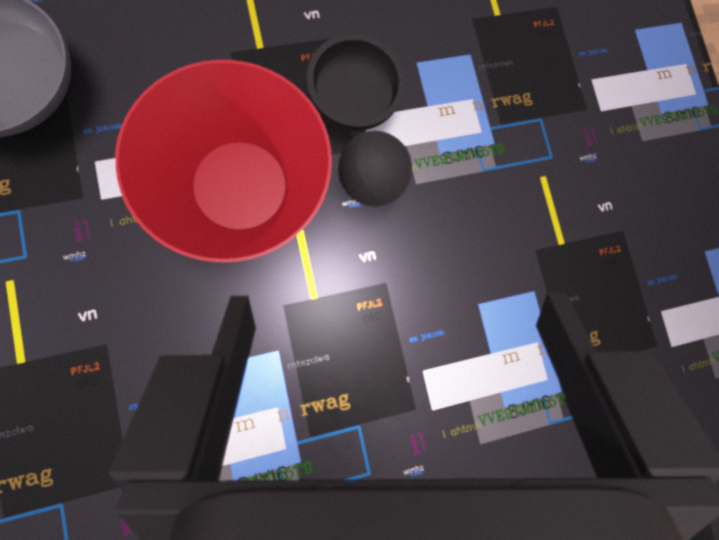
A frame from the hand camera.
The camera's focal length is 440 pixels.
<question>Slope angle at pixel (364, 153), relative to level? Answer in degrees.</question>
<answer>Around 24 deg</answer>
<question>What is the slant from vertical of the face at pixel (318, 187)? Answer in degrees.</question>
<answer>Around 28 deg</answer>
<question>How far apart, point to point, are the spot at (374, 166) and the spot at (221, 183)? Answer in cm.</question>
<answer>Around 9.6 centimeters</answer>
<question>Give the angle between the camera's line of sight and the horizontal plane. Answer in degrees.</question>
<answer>Around 80 deg</answer>
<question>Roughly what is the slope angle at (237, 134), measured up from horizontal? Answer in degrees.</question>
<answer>Around 58 deg</answer>
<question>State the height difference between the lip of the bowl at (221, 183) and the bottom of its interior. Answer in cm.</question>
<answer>Around 4.3 centimeters</answer>
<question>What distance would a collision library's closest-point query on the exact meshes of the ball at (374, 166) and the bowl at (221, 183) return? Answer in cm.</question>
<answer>Around 1.3 centimeters</answer>
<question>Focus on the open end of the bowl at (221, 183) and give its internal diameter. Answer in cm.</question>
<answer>Around 10.3 centimeters</answer>
